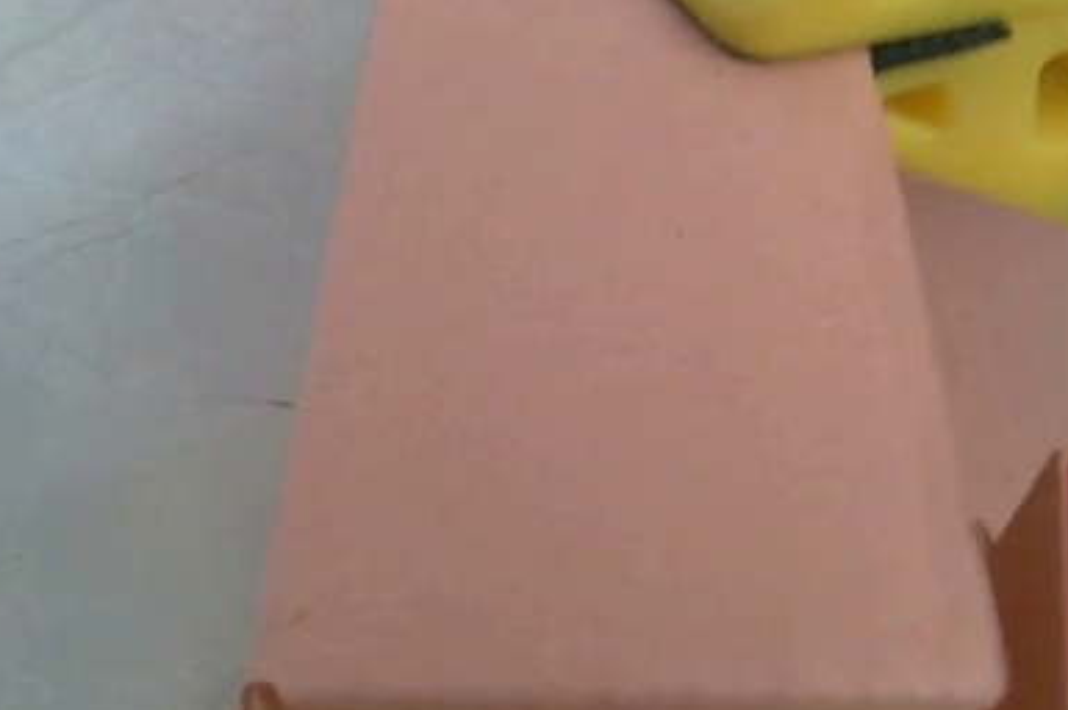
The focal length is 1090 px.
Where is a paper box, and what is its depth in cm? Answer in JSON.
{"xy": [608, 386], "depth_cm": 6.6}
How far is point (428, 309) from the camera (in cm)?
7.2
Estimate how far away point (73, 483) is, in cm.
17.2
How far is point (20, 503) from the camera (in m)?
0.17
